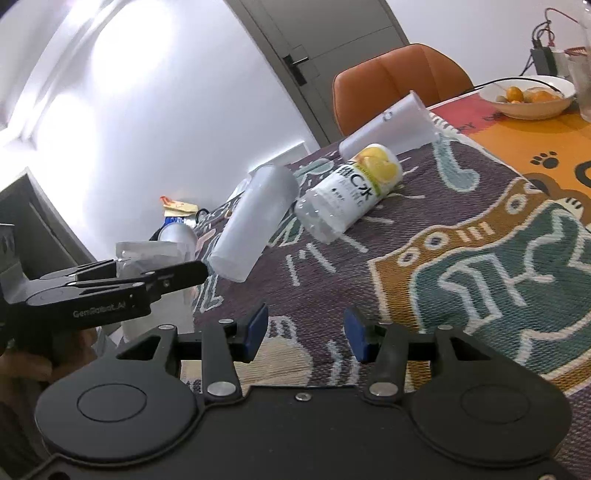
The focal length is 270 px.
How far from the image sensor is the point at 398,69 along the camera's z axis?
0.731 metres

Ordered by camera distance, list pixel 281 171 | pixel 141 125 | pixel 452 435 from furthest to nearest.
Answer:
pixel 141 125 → pixel 281 171 → pixel 452 435

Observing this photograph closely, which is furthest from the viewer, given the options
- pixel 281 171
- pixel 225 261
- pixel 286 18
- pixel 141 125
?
pixel 141 125

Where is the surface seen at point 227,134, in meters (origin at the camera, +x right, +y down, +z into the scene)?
(-0.522, -0.765, 1.760)

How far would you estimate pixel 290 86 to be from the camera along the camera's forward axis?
5.148ft

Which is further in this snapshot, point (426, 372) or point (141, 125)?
point (141, 125)

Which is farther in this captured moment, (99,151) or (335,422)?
(99,151)

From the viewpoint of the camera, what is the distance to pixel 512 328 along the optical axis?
13.1 centimetres

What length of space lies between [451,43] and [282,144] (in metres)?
1.260

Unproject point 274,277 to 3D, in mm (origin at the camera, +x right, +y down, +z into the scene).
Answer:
(-34, 39, 327)

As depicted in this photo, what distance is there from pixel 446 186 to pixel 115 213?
2667 mm

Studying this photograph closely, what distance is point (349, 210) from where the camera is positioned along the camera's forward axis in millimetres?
292

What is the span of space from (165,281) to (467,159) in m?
0.317

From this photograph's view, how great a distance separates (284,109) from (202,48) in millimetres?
735

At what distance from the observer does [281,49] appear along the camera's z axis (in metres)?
1.422

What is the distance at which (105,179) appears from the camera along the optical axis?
193.2cm

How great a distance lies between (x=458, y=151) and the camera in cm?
28.0

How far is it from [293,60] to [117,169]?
1.660 metres

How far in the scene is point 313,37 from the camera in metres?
1.370

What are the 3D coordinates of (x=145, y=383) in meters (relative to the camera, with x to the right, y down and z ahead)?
(-0.038, 0.034, 0.053)

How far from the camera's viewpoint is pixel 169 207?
1973mm

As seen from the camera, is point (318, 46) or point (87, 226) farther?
point (87, 226)

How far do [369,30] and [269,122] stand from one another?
93.2 cm
